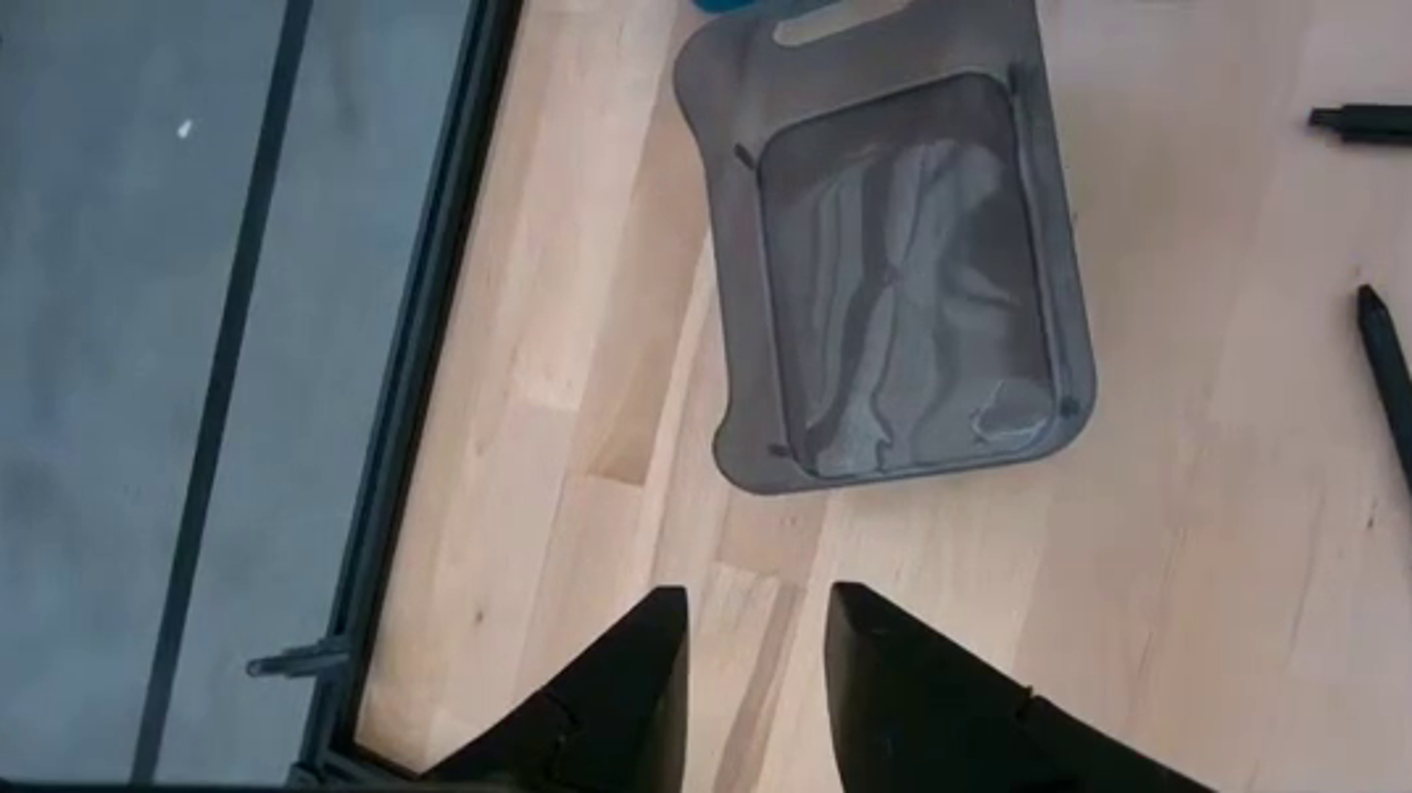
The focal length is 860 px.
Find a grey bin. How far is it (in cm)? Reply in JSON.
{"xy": [910, 351], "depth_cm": 38.8}
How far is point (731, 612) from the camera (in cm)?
41.7
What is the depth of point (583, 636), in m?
0.449
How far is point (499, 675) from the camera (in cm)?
46.8
